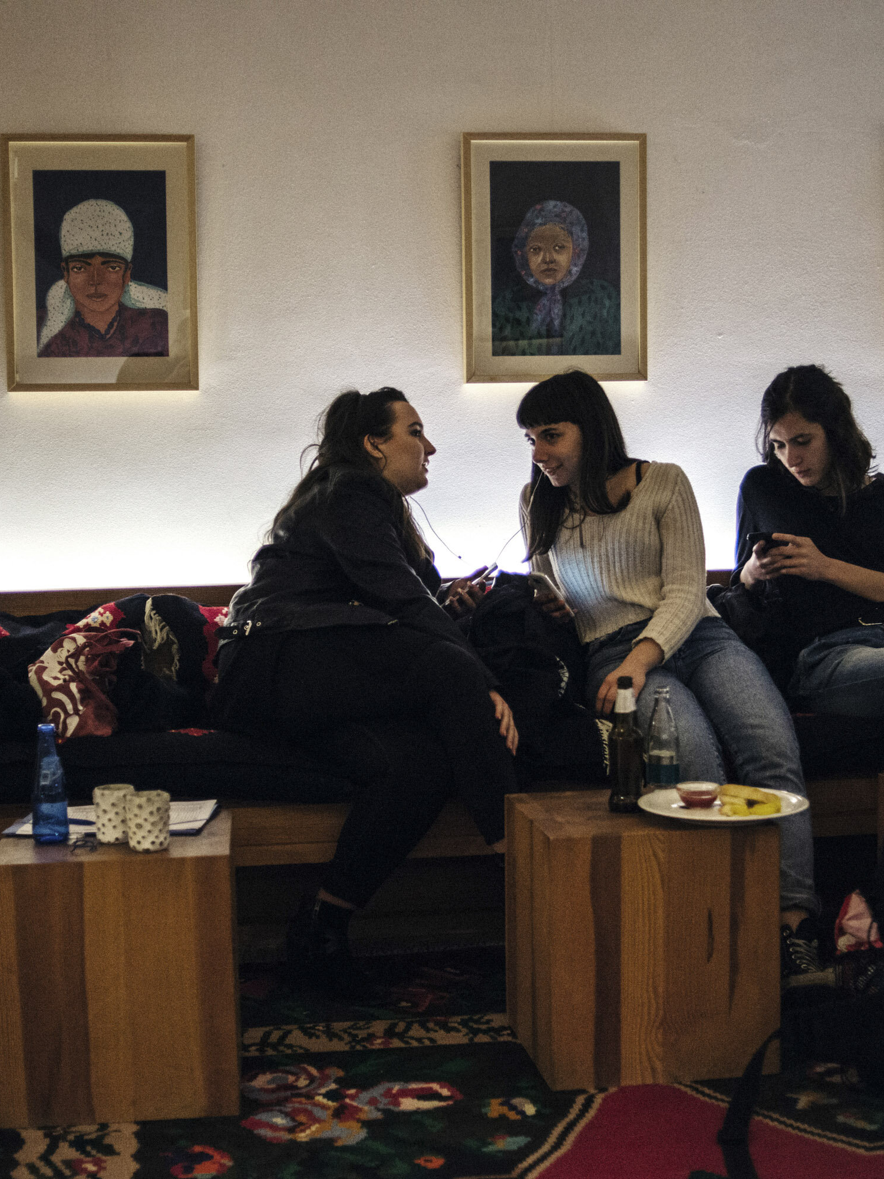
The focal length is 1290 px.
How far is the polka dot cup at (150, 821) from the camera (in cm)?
192.1
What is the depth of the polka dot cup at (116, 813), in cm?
197.1
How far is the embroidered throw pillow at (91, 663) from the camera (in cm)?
257.4
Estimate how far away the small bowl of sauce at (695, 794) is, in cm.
205.3
